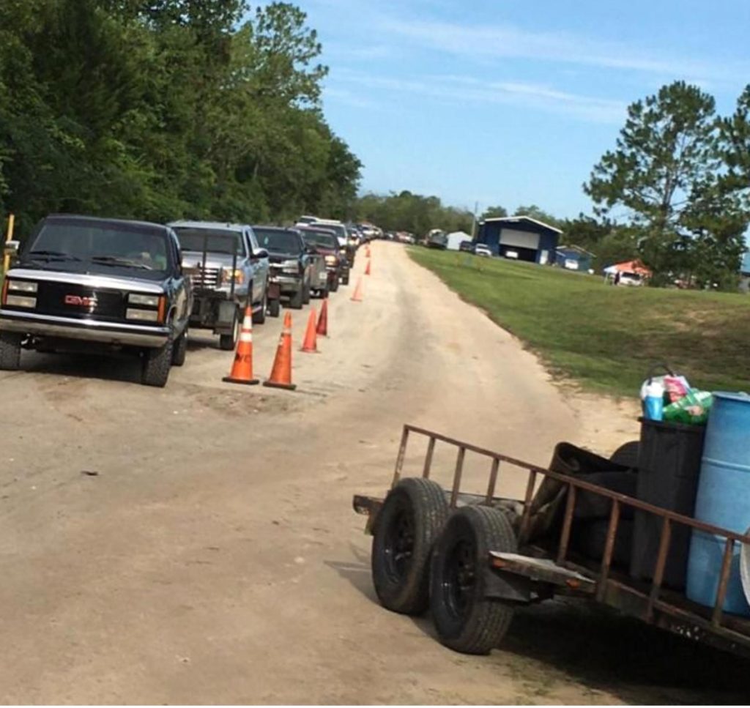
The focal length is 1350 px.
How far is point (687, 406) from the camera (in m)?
6.328
